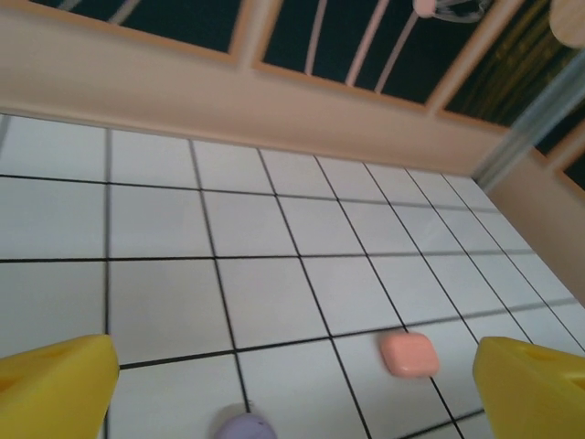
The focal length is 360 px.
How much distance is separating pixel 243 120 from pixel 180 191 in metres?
0.171

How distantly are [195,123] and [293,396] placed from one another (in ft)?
1.243

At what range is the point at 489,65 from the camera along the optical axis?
59.6 centimetres

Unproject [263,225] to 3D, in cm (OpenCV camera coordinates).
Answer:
(-3.2, 0.5, 43.1)

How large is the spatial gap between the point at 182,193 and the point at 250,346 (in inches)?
7.62

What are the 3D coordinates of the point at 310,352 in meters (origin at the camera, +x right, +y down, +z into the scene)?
(0.018, 0.123, 0.339)

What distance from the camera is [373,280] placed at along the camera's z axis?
43.8cm

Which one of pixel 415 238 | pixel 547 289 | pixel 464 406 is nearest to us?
pixel 464 406

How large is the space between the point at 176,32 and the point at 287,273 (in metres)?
0.306

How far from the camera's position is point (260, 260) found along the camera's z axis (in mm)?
393

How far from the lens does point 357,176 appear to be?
59.1 centimetres

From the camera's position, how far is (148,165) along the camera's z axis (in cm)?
42.5

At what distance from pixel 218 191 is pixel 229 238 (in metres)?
0.074

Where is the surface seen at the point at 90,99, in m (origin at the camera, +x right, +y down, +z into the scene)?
(-0.248, -0.152, 0.444)

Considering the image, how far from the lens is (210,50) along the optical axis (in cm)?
44.5

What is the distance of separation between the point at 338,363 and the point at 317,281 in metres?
0.093

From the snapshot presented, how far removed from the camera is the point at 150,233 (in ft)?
1.186

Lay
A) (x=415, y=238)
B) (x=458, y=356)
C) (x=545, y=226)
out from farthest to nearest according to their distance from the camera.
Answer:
(x=545, y=226) > (x=415, y=238) > (x=458, y=356)

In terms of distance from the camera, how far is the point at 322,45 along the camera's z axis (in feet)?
1.584

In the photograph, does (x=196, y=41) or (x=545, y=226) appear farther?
(x=545, y=226)

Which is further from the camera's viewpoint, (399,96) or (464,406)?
(399,96)

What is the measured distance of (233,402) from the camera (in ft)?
0.927

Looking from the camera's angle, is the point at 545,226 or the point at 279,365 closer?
the point at 279,365
